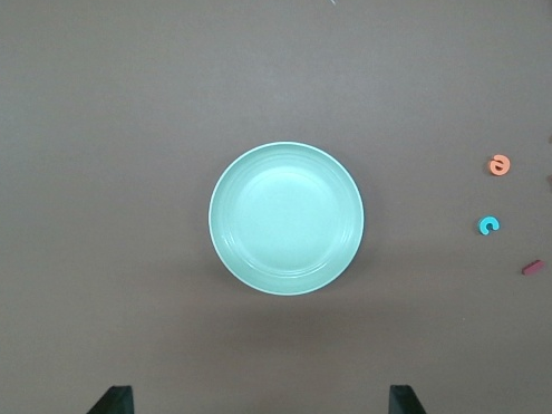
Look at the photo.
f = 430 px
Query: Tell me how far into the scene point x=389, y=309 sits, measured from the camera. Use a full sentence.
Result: The camera is separated from point x=389, y=309 by 581 mm.
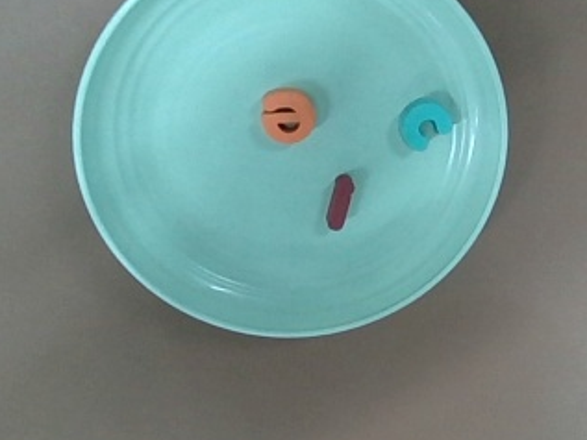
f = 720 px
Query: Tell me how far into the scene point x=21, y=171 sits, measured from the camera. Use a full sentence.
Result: The camera is separated from point x=21, y=171 by 356 mm.
